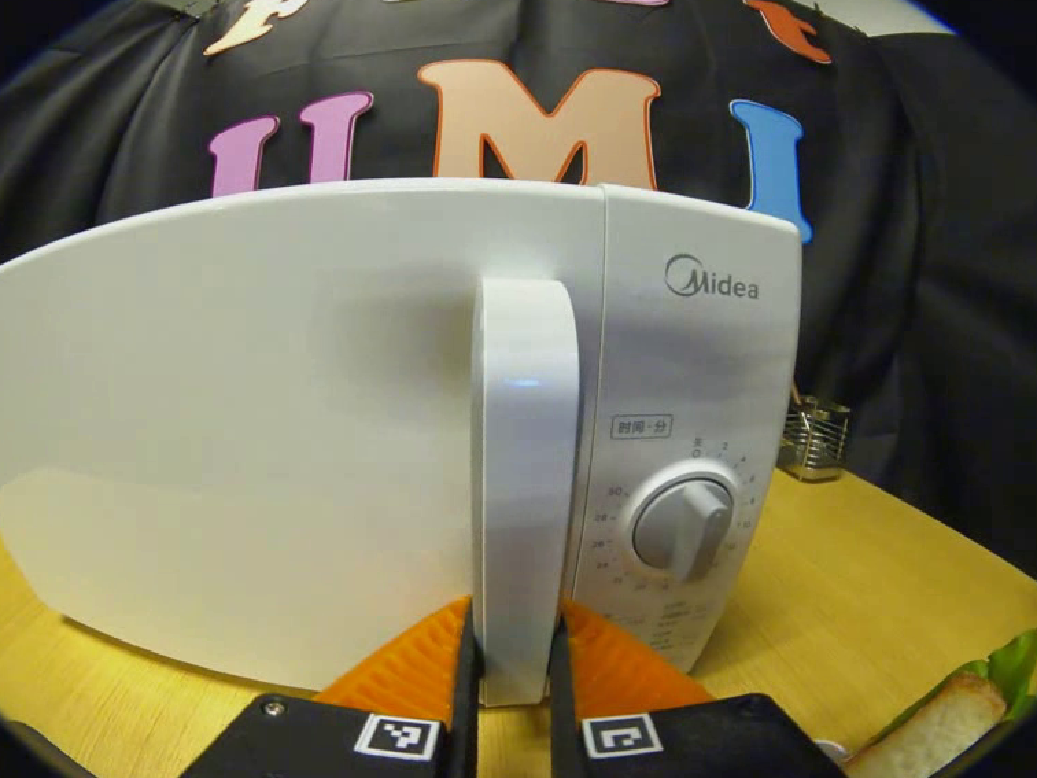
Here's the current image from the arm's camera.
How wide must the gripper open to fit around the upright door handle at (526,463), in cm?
2.0 centimetres
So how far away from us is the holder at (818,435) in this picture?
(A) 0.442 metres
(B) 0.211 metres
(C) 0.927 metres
A
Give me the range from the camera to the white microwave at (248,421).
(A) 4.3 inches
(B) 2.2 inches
A
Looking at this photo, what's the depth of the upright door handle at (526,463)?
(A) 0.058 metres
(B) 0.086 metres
B
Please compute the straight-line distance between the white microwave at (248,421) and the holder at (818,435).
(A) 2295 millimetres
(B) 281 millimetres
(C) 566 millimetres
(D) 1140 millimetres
C
